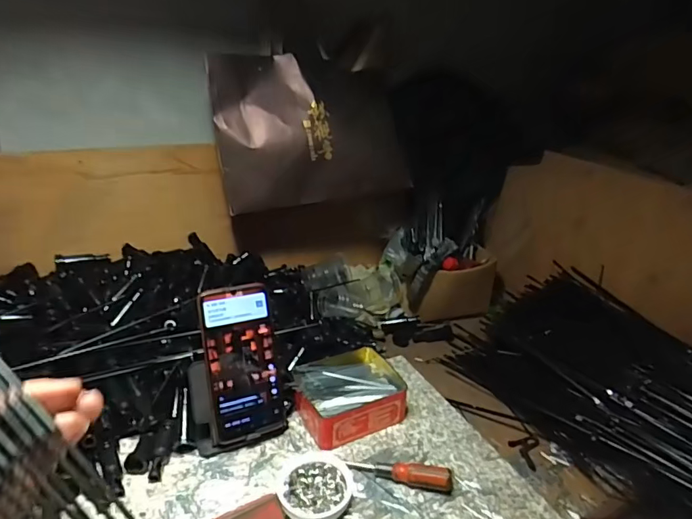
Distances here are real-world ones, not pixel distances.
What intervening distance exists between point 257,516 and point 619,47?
110.1 centimetres

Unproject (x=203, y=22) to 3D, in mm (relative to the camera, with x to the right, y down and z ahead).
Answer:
(-303, -505, 1026)

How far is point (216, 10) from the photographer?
1014 millimetres

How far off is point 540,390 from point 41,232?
0.717 meters

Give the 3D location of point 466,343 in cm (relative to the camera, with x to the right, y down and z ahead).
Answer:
(19.6, 13.7, 76.1)

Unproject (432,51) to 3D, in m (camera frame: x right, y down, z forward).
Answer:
(0.163, -0.392, 0.889)

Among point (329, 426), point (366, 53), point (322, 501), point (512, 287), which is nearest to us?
point (322, 501)

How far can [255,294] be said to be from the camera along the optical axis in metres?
0.544

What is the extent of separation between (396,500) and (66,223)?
55.7 centimetres

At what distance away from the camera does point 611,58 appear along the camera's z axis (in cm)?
100.9

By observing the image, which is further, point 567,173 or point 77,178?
point 567,173

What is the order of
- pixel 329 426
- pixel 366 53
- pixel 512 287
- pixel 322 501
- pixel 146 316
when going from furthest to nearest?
pixel 512 287, pixel 366 53, pixel 146 316, pixel 329 426, pixel 322 501

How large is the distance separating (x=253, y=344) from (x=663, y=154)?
888 mm

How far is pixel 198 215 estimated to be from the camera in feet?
2.464

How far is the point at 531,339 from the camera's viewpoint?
0.706 m

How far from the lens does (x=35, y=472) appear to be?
18.9cm

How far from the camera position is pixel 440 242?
0.809 m

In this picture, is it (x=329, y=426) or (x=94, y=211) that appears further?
(x=94, y=211)

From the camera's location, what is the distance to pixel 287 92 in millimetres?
683

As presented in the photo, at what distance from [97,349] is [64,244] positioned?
191mm

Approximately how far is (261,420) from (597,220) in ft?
1.969

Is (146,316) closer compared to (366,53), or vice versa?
(146,316)

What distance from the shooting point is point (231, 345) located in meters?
0.533
